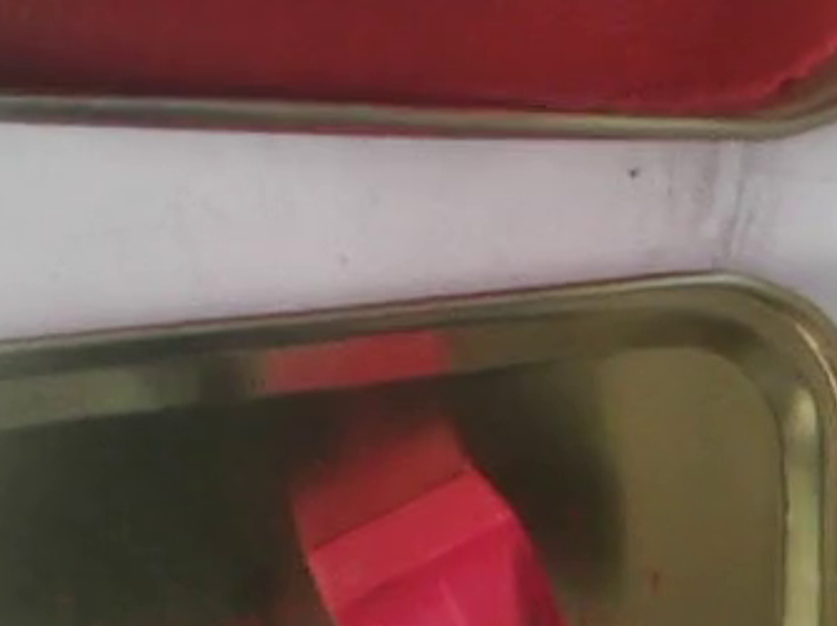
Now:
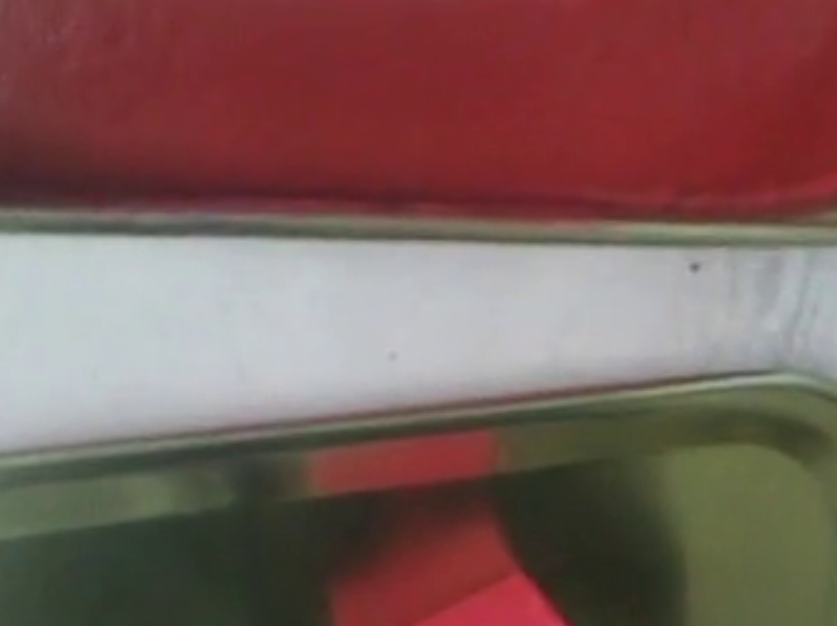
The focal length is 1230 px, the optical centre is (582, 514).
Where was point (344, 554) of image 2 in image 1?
[304, 451]
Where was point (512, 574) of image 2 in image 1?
[464, 472]
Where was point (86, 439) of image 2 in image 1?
[53, 336]
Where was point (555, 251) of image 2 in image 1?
[499, 157]
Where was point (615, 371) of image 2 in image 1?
[560, 275]
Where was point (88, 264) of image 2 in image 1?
[51, 165]
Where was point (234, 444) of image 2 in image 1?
[195, 341]
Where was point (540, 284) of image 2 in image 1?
[485, 189]
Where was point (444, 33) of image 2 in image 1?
out of view
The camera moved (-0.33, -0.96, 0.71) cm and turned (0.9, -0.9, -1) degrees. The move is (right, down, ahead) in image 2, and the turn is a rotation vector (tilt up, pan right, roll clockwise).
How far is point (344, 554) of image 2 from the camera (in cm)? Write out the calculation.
In image 1: (304, 451)
Lens distortion: small
Without the rotation = (304, 451) rotated by (-0.9, 0.9, 1) degrees = (325, 466)
Parallax in y = 466 - 554 = -88 px
Pixels from centre = 466 - 514 = -48 px
Depth = (focal length * move down - pixels from centre * move ahead) / parallax = (1230 * (-0.96) - (-48) * 0.71) / (-88) = (-1180.8 - (-34.08)) / (-88) = -1146.72 / (-88) = 13.0 cm
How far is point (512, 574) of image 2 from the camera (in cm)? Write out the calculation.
In image 1: (464, 472)
Lens distortion: small
Without the rotation = (464, 472) rotated by (-0.9, 0.9, 1) degrees = (484, 489)
Parallax in y = 489 - 574 = -85 px
Pixels from centre = 489 - 514 = -25 px
Depth = (focal length * move down - pixels from centre * move ahead) / parallax = (1230 * (-0.96) - (-25) * 0.71) / (-85) = (-1180.8 - (-17.75)) / (-85) = -1163.05 / (-85) = 13.7 cm
